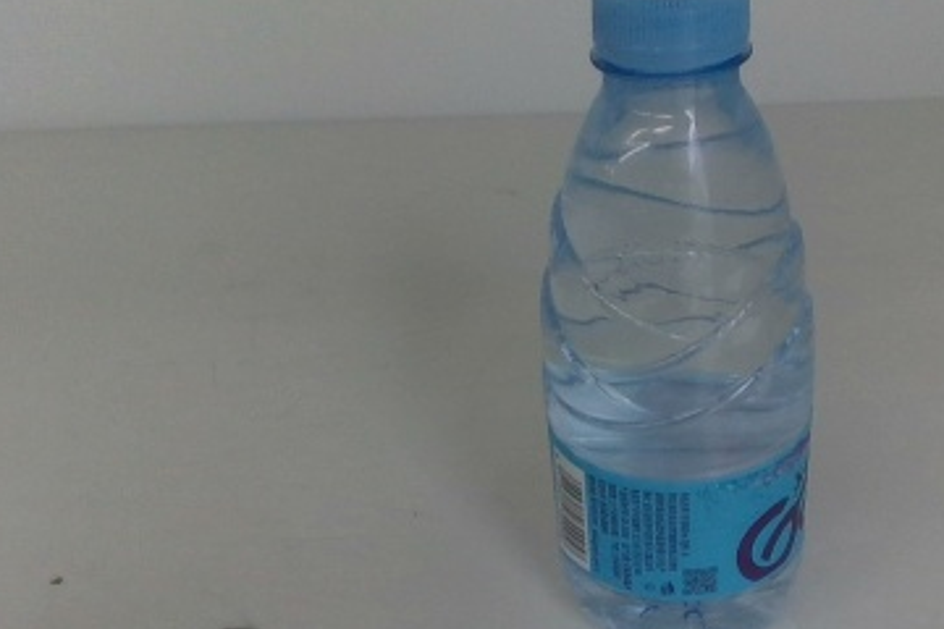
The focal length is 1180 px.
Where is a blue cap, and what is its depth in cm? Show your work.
Position in the image: (669, 3)
Endpoints: (593, 15), (748, 15)
Apparent size = 748 − 593 = 155 px
Actual size ≈ 3.0 cm
Depth = focal length × actual size ÷ apparent size = 1180 × 3.0 ÷ 155 = 22.8 cm
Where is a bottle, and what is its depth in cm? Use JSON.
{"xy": [675, 305], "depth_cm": 24.9}
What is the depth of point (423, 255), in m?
0.490
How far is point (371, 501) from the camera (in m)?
0.362
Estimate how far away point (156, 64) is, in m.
0.600
